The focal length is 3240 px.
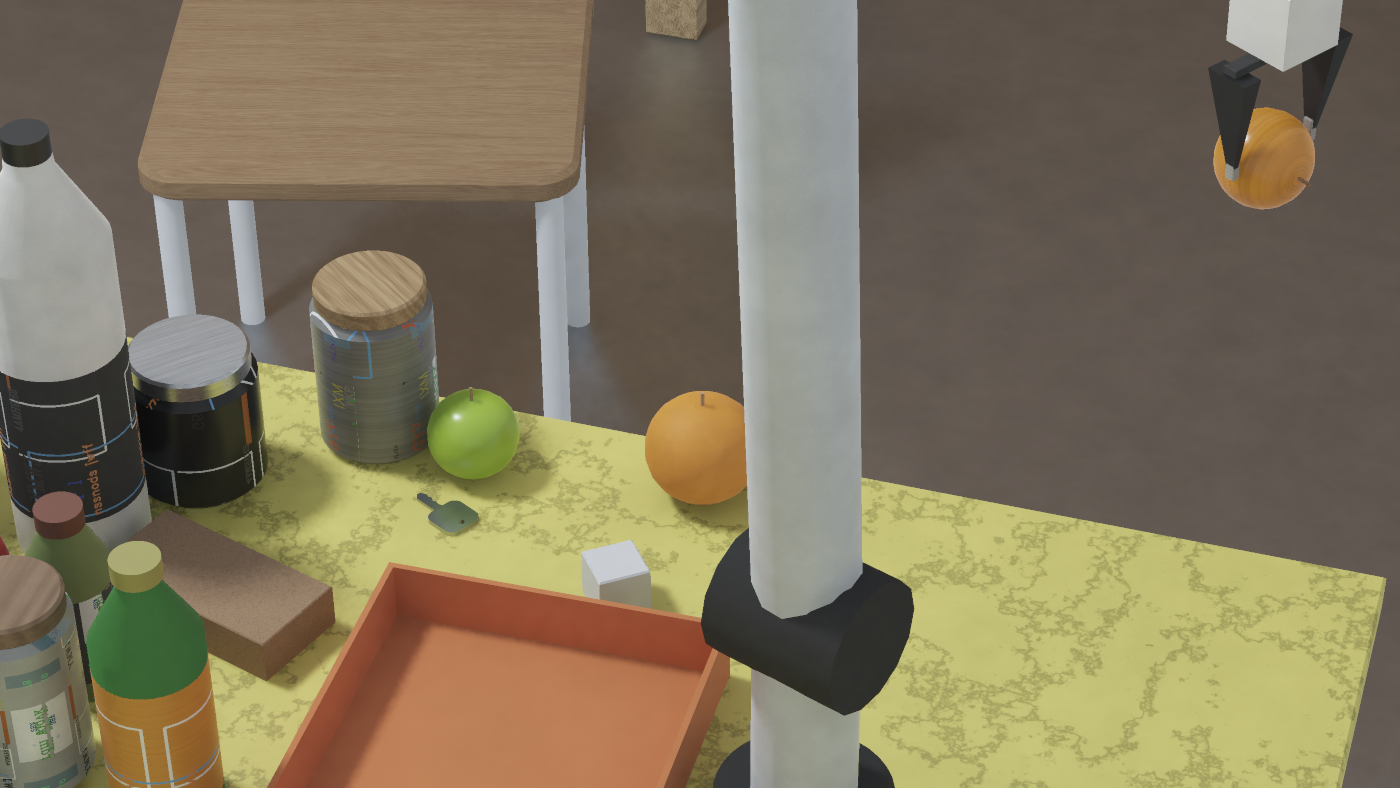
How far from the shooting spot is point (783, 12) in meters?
1.52

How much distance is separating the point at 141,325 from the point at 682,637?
1.89 m

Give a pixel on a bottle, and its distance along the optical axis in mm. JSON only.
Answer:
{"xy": [152, 680], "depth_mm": 1835}

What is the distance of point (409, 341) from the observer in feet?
7.02

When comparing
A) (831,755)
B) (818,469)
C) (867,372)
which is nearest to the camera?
(818,469)

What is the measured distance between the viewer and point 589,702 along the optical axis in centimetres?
200.2

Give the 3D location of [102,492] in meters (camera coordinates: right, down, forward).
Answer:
(-0.383, 0.063, 2.076)

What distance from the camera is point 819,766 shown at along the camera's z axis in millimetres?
1845

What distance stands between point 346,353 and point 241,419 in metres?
0.08

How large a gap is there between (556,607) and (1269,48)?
1.864ft

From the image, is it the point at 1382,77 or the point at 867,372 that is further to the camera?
the point at 1382,77

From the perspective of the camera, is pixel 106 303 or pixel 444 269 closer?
pixel 106 303

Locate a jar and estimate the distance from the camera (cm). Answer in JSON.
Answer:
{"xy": [198, 411], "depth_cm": 210.4}

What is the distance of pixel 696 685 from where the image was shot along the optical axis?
2.01 m

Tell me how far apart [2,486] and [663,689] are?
1.614ft

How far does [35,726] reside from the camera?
1896 millimetres

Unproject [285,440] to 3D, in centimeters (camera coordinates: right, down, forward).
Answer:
(-28.4, 3.2, 221.7)

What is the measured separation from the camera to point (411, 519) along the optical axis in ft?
7.05

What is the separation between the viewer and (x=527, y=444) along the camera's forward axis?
87.11 inches
